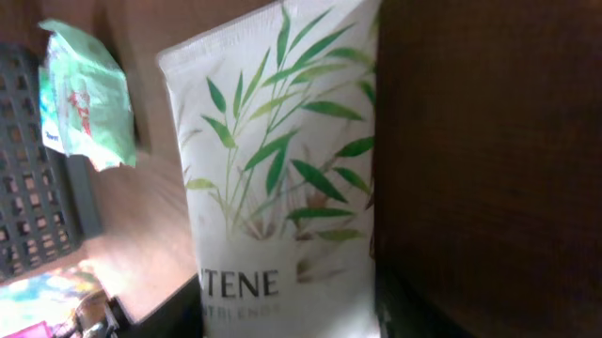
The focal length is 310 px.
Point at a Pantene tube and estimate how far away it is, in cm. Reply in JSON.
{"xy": [270, 76], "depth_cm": 7.4}
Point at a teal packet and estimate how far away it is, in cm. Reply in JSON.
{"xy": [85, 98], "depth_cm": 23.9}
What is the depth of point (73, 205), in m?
0.513
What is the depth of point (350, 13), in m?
0.074
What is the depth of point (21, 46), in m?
0.449
